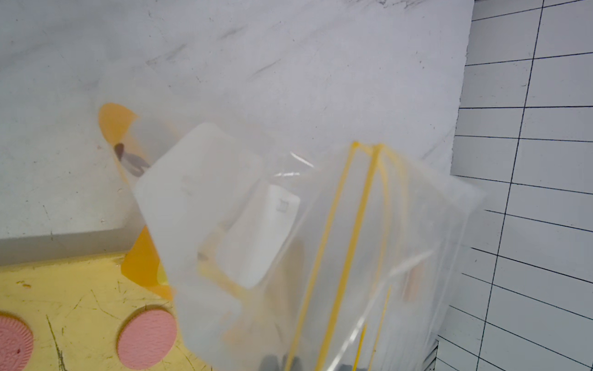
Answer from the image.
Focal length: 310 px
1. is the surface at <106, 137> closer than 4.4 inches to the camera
no
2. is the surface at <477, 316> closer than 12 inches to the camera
no
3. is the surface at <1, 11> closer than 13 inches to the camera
yes
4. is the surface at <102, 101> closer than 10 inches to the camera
yes
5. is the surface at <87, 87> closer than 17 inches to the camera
yes
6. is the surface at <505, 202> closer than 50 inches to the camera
yes
